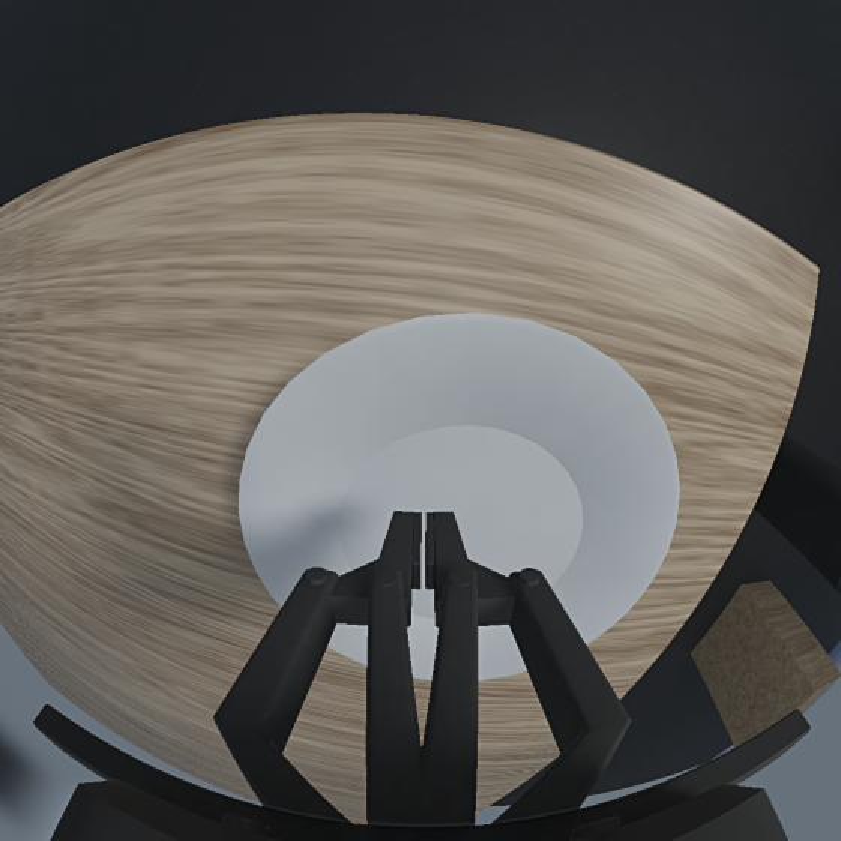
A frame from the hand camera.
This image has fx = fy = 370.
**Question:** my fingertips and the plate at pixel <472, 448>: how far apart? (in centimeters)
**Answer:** The gap from the gripper tips to the plate is around 3.8 cm.

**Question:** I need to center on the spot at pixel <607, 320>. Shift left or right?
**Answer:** For alignment with the spot at pixel <607, 320>, the direction of travel is right.

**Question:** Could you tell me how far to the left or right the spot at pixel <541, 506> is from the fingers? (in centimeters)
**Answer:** The sideways correction needed to align the end effector with the spot at pixel <541, 506> is 4.6 cm right.

